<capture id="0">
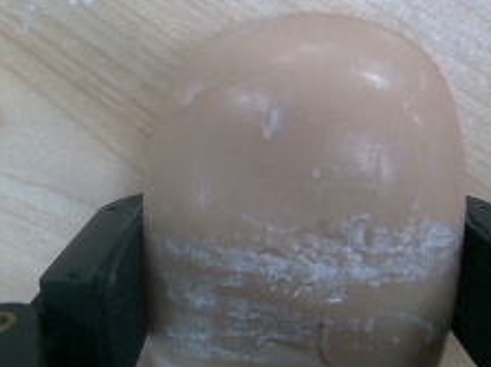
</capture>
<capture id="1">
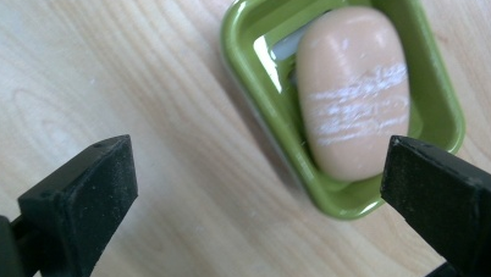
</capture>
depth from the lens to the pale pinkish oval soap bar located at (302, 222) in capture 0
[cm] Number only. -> 7.2
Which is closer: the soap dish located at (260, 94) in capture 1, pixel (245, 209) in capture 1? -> soap dish located at (260, 94) in capture 1
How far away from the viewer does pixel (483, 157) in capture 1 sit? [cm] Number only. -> 19.3
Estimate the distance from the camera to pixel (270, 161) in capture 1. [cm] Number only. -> 17.0
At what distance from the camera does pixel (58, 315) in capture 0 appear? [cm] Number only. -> 6.9
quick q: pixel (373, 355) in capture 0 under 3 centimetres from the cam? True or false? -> false
